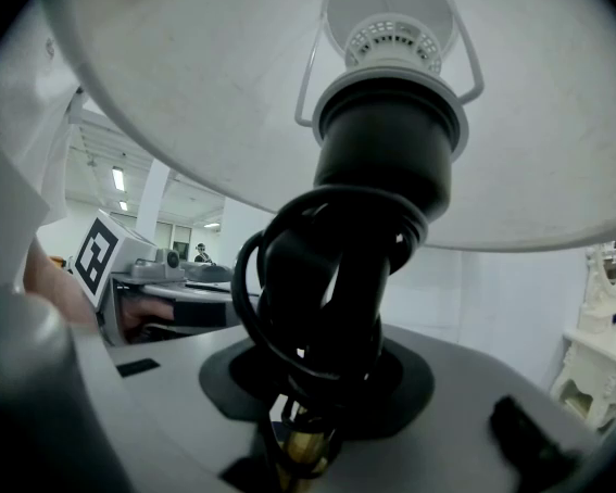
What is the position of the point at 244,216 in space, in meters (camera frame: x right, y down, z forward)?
(-0.612, -0.283, 1.521)

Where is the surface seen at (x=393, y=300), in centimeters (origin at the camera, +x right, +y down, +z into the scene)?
(47.2, 30.6, 82.7)

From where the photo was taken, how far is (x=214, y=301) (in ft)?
0.34

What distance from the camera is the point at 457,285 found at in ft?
2.06

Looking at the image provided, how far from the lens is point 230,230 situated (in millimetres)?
1658

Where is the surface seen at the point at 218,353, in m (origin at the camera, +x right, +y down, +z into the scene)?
(-0.037, 0.045, 0.058)

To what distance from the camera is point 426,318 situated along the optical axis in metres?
0.72

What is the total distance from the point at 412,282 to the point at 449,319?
0.29 metres

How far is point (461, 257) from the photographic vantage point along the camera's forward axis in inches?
24.79

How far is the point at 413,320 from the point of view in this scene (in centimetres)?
76.0

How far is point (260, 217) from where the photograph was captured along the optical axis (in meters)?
1.39

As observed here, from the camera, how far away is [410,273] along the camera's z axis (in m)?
0.79

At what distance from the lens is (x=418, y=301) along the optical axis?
75.6 centimetres
